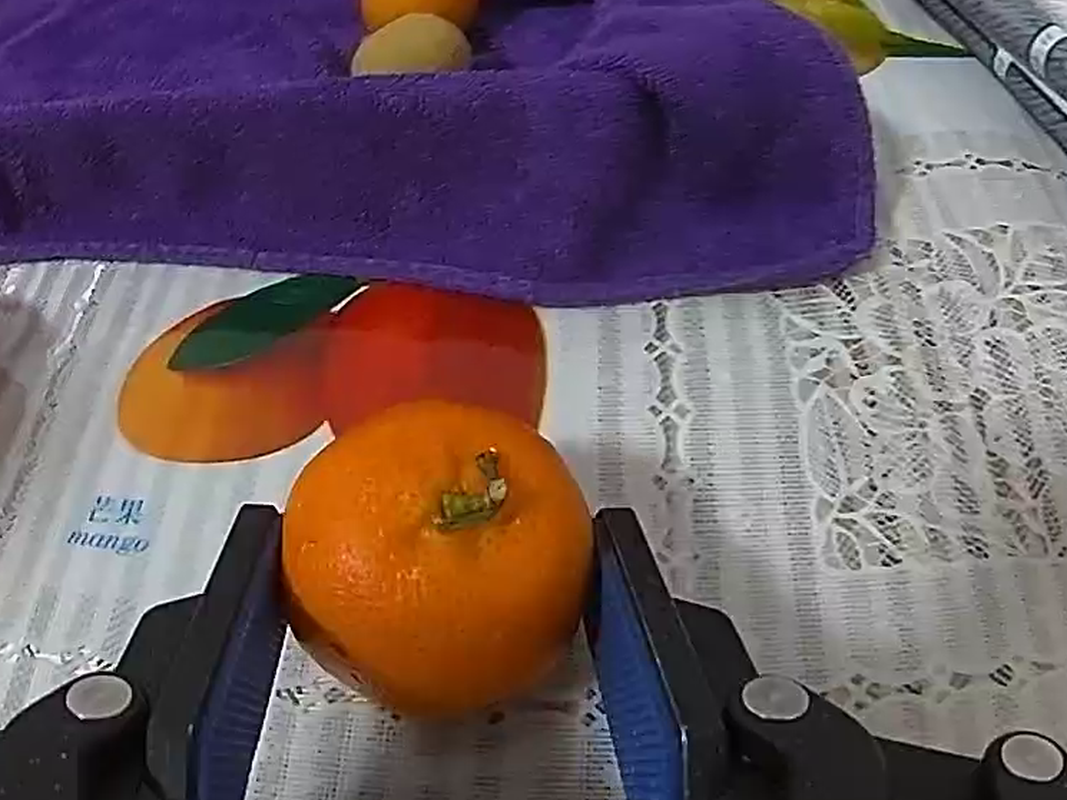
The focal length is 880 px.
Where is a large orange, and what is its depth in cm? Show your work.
Position in the image: (437, 531)
Opposite edges: (282, 558), (592, 558)
Apparent size = 592 - 282 = 310 px
Real size ≈ 3.7 cm
Distance = focal length × real size / apparent size = 880 × 3.7 / 310 = 10.5 cm
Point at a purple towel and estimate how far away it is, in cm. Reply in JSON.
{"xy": [636, 105], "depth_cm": 15.5}
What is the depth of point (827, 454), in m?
0.139
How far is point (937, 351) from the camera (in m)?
0.149
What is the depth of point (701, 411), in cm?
14.9
